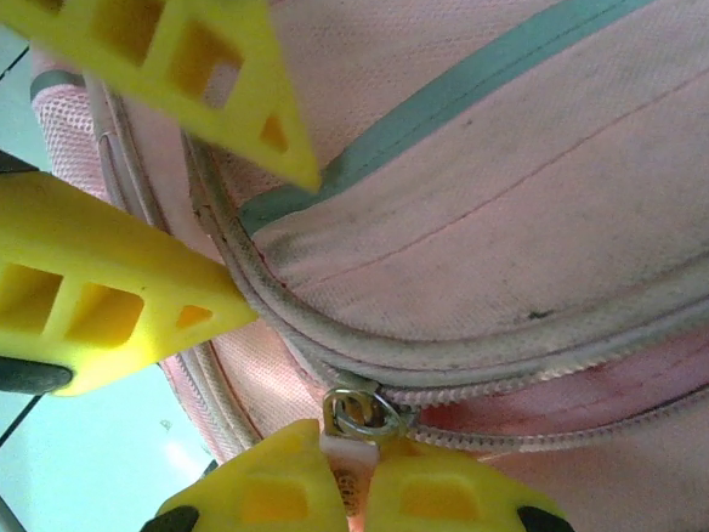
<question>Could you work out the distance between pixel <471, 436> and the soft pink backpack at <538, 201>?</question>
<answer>4.4 cm</answer>
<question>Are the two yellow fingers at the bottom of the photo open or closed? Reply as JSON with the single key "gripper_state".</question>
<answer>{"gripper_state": "closed"}</answer>
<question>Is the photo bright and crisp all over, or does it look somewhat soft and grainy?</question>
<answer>The photo looks somewhat soft and grainy.</answer>
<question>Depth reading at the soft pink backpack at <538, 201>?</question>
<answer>8.9 cm</answer>
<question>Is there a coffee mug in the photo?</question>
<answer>No, there is no coffee mug in the photo.</answer>
